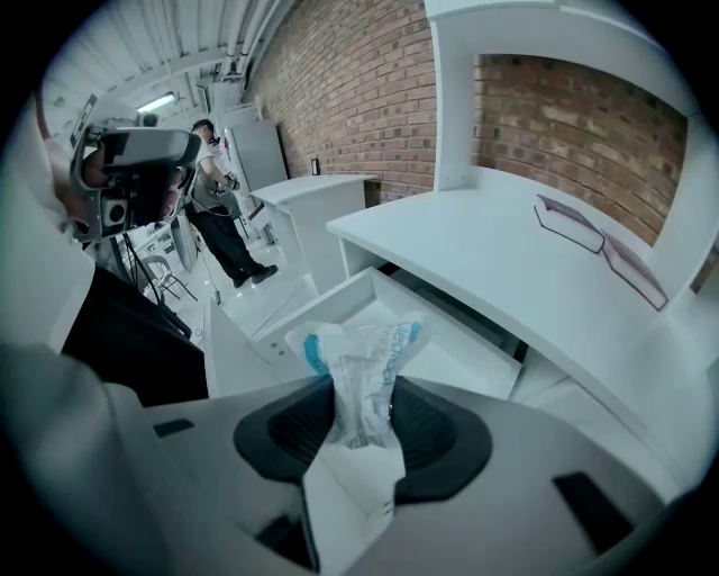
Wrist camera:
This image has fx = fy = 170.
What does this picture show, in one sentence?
A gripper holds a crumpled clear-and-white plastic package with blue markings in front of an open white drawer in a white desk.
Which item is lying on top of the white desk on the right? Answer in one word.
Glasses
Is the drawer near (336, 296) located more distant from the camera compared to the spot at (234, 255)? Answer yes or no.
No.
How far is the spot at (321, 253) from me, looking through this camera? Tell me briefly.
The spot at (321, 253) sits about 0.913 metres away.
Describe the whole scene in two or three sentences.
A wide, fisheye view looks past a gripper with dark pads that is holding a plastic package near a white desk with an open drawer. A pair of glasses lies on the desktop, and a brick wall runs behind it. On the left, someone close by is next to a handheld device, and another person in dark trousers stands further back.
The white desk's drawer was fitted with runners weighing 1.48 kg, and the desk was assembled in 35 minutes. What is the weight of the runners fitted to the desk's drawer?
1.48 kg
